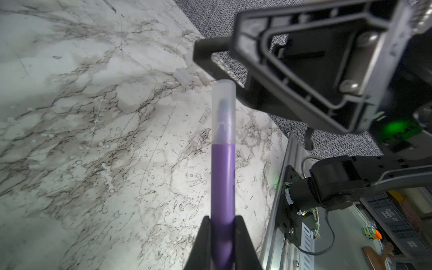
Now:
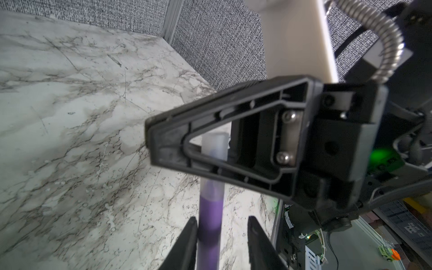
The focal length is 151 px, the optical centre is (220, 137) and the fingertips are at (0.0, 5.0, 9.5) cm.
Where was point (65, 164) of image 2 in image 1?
[53, 115]
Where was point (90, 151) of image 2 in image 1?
[82, 104]
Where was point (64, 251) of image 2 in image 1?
[57, 209]
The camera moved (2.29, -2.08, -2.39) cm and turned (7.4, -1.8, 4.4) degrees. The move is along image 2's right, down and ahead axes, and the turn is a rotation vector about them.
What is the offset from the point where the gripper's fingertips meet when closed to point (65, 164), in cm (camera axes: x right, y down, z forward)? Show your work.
In image 1: (53, 115)
Lens distortion: small, but non-square pixels can throw off triangulation
Depth by eye ≈ 20.9 cm
Right of the camera ≈ -21.6 cm
Down from the camera ≈ 3.5 cm
From the fingertips = (right, down, depth) − fingertips = (-21.6, 3.5, 20.9) − (0.0, 5.0, 9.5) = (-21.6, -1.5, 11.4) cm
If I closed now, would that point be between the fingertips? no
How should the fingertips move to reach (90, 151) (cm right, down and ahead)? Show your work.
In image 1: (82, 104)
Lens distortion: small, but non-square pixels can throw off triangulation
Depth by eye ≈ 23.5 cm
Right of the camera ≈ -20.4 cm
Down from the camera ≈ 2.0 cm
From the fingertips = (right, down, depth) − fingertips = (-20.4, 2.0, 23.5) − (0.0, 5.0, 9.5) = (-20.4, -3.0, 14.0) cm
If I closed now, would that point be between the fingertips? no
